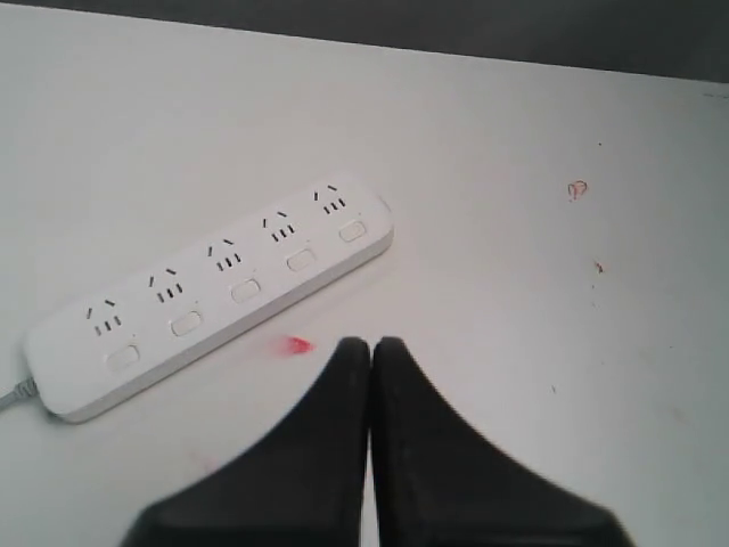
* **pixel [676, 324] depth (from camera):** 15.5 in
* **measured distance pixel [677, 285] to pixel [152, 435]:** 14.7 in
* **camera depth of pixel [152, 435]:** 14.1 in
